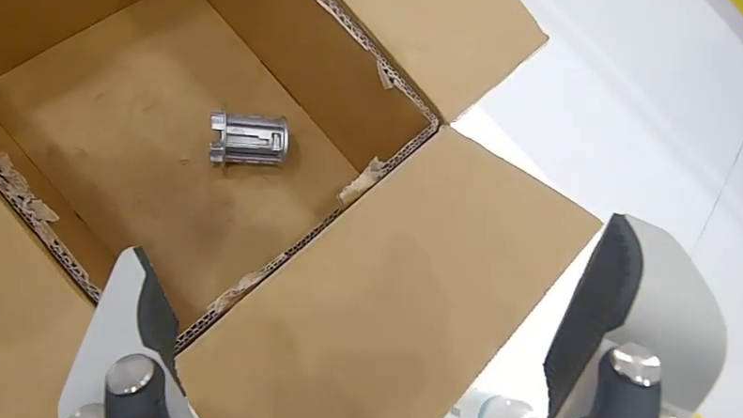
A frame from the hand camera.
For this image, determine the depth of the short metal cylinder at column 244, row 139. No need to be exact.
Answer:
About 39 cm.
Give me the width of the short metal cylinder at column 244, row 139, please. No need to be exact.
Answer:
About 4 cm.
